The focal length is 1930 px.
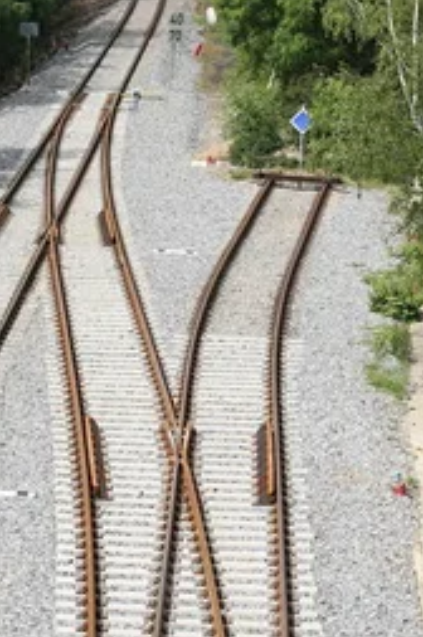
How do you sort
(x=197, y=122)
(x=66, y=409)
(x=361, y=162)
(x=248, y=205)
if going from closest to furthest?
(x=66, y=409), (x=361, y=162), (x=248, y=205), (x=197, y=122)

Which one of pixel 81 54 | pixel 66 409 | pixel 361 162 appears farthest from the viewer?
pixel 81 54

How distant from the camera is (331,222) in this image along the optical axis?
1447 inches

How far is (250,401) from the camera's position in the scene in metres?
24.7

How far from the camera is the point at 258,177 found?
4151 centimetres

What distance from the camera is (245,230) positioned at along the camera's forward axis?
35.3 meters

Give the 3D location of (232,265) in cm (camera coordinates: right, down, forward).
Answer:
(36, -90, 3278)

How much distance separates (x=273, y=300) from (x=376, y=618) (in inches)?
490

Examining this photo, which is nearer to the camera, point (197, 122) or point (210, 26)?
point (197, 122)

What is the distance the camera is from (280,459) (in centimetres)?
2237

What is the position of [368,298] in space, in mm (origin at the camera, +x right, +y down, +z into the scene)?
(2531, -326, 31034)

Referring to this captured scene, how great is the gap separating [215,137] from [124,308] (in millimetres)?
18981

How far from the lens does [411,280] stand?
30792 millimetres

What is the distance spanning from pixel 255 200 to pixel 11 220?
5027 mm

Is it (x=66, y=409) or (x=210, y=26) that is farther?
(x=210, y=26)

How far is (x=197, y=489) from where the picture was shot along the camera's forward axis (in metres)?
21.2

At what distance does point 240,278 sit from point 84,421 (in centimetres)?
906

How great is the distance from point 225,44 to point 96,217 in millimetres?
29243

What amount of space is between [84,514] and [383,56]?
11.9 meters

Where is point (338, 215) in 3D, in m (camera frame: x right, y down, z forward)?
(2.48, -2.02, 37.57)

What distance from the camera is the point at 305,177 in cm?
4093

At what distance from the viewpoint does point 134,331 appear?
28.1 m
